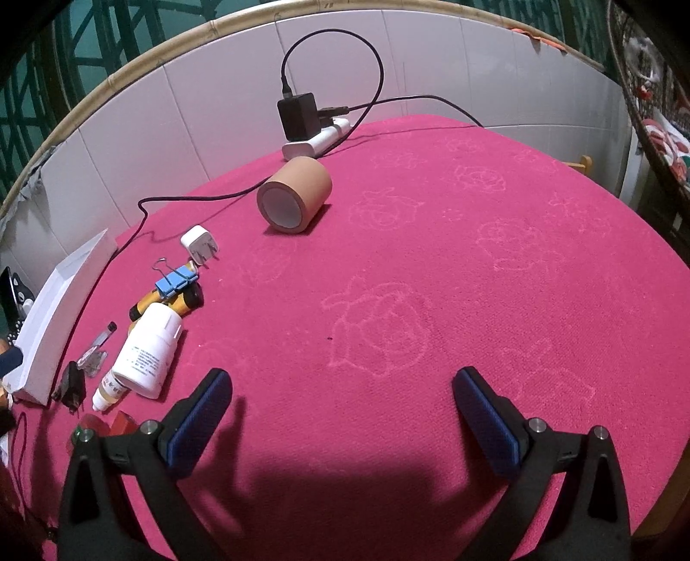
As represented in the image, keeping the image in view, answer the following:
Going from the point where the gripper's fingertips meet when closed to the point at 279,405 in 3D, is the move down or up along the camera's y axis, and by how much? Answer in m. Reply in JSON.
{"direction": "down", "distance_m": 0.022}

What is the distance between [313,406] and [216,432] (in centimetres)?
5.8

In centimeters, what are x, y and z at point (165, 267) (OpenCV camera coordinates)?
(-19.1, -2.6, 24.2)

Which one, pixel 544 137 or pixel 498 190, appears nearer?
pixel 498 190

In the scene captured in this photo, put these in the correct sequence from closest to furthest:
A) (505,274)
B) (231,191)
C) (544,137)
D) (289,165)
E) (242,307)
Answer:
(505,274), (242,307), (289,165), (231,191), (544,137)

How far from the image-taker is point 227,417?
12.3cm

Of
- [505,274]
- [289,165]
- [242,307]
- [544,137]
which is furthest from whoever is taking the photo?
[544,137]

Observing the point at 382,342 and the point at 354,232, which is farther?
the point at 354,232

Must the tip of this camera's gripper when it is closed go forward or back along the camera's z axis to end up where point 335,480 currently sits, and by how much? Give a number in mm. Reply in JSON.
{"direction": "back", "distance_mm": 35}

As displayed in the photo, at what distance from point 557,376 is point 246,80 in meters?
0.514

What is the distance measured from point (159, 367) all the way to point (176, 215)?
0.293 meters

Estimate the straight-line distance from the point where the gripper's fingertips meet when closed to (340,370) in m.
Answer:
0.004

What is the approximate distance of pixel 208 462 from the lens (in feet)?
0.349

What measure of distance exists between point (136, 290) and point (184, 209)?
0.553 feet

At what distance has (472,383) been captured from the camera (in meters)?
0.092

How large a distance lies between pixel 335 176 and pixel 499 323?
23.4 cm

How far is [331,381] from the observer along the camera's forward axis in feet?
0.420

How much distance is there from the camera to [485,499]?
7.2 centimetres

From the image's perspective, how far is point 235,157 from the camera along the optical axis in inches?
15.55

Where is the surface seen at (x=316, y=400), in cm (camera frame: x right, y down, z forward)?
(-1.3, 5.3, 12.3)

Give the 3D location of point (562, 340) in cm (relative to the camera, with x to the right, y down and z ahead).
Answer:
(12.0, 2.7, 10.6)

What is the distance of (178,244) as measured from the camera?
0.269 m

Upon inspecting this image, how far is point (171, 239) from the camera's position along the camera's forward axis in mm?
283

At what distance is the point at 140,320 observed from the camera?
0.468ft

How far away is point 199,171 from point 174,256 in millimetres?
228

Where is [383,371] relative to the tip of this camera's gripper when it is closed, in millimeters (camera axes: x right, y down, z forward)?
(19, 3, -4)

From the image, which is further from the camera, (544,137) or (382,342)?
(544,137)
